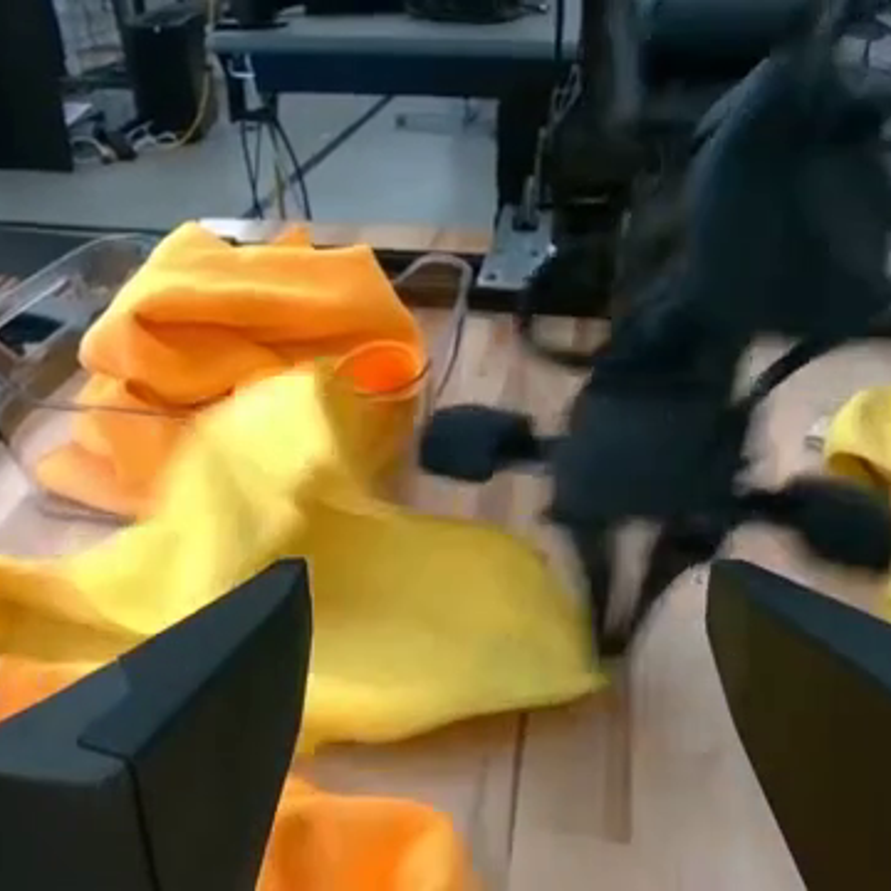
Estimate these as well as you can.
> Is the central orange cloth near (226, 313) inside the sphere of radius 20 cm centered on the gripper fingertips?
1) Yes
2) No
2)
> Does the orange towel near (352, 842) have to move farther from or closer to the camera to get to the central orange cloth near (226, 313)?
1) closer
2) farther
2)
> what side of the orange towel near (352, 842) is the gripper on, horizontally speaking, in this image?
1) left
2) right
2)
> If someone slid the central orange cloth near (226, 313) over to the orange towel near (352, 842), would it travel up or down in the frame?
1) down
2) up
1)
